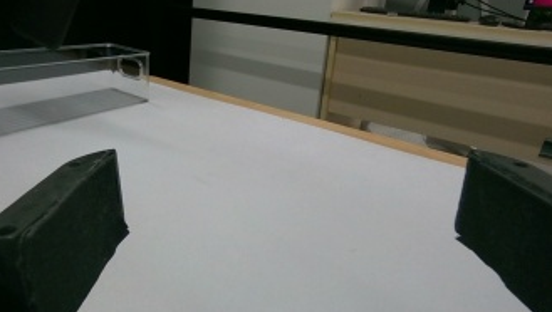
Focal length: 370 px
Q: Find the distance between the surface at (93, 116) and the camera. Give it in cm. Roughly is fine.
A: 46
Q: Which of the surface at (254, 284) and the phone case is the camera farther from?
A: No phone case visible
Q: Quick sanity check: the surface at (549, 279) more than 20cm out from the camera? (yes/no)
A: No
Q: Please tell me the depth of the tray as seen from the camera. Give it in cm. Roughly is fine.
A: 38
